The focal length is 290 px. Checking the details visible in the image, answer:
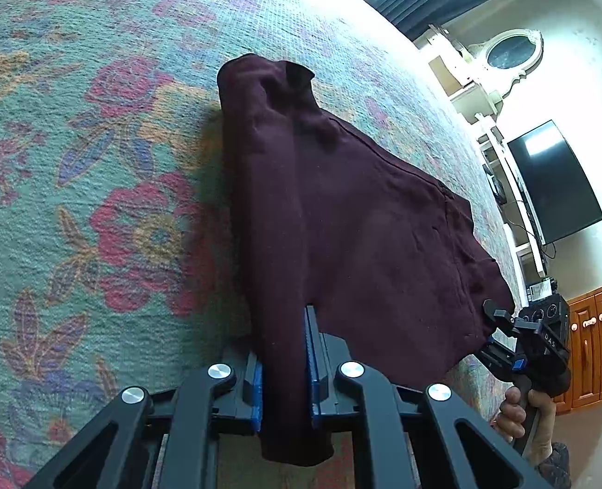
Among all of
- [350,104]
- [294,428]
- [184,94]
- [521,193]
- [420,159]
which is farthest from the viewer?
[521,193]

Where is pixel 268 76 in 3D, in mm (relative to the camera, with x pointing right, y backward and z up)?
(-18, -149, 101)

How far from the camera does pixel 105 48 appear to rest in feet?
0.443

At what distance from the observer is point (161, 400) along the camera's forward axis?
0.064 metres

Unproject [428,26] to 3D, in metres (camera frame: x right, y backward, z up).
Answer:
(1.337, -2.034, 2.204)

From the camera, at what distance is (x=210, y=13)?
223 millimetres

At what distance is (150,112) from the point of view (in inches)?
5.77

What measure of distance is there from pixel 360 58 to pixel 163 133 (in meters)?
0.445

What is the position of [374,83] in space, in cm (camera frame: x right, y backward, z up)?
(13.1, -42.2, 27.7)

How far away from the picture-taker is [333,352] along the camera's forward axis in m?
0.087

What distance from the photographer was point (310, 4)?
42.5 cm

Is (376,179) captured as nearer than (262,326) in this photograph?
No

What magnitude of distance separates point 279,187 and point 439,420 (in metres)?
0.106

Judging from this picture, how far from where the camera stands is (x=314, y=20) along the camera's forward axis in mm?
388

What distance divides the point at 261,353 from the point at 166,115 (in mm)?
153

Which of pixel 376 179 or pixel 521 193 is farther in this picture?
pixel 521 193

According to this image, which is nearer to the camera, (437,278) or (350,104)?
(437,278)

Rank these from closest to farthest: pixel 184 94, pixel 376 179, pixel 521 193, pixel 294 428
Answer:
pixel 294 428 → pixel 184 94 → pixel 376 179 → pixel 521 193

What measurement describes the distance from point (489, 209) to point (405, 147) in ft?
1.566

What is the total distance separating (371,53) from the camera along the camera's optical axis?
51.3 centimetres

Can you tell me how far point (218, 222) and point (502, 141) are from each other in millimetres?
2362

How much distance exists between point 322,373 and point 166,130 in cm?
15.6

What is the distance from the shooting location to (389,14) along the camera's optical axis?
198.6 centimetres
